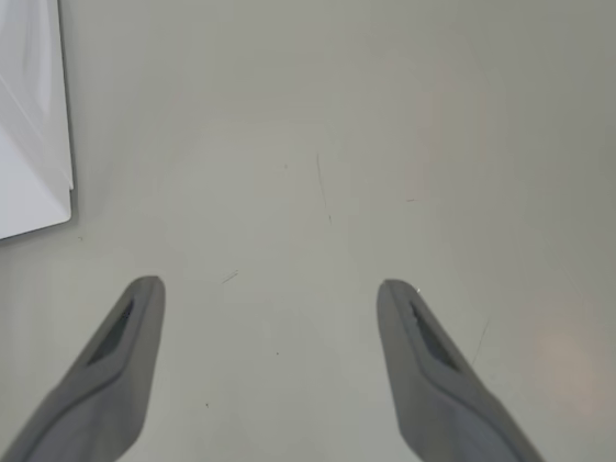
Q1. how far away is the spot at pixel x=201, y=340 from the camera in this shot
(A) 687 mm (B) 419 mm
A1. B

Q2. How distant is the spot at pixel x=230, y=259 from the spot at pixel x=201, y=340?
(A) 25 mm (B) 125 mm (C) 73 mm (D) 43 mm
A2. C

Q3. distance camera the spot at pixel x=15, y=387
(A) 223 mm (B) 404 mm
A3. B

Q4. Work out which of the spot at pixel x=402, y=214 and the spot at pixel x=105, y=403 is closer to the camera.
(A) the spot at pixel x=402, y=214 (B) the spot at pixel x=105, y=403
A4. B

Q5. Estimate depth: the spot at pixel x=230, y=259.
(A) 455 mm (B) 263 mm
A5. A

Q6. How far does the camera sit from the spot at pixel x=613, y=105?
(A) 284 mm (B) 963 mm (C) 154 mm (D) 523 mm
A6. D

